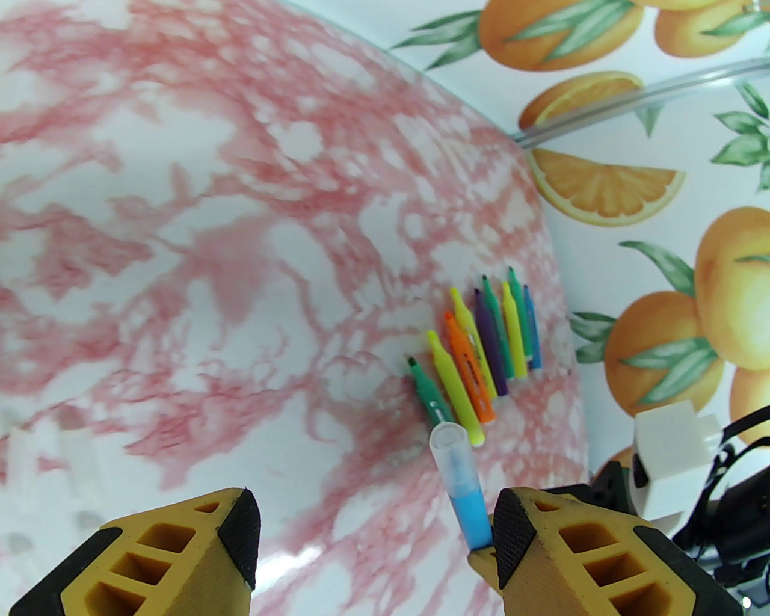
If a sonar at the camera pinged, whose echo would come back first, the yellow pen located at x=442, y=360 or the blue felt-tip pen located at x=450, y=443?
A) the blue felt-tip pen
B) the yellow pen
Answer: A) the blue felt-tip pen
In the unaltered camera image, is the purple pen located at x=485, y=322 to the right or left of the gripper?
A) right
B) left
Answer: A) right
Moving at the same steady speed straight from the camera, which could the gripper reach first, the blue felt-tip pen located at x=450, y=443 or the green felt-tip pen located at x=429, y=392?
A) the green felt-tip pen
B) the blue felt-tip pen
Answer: B) the blue felt-tip pen
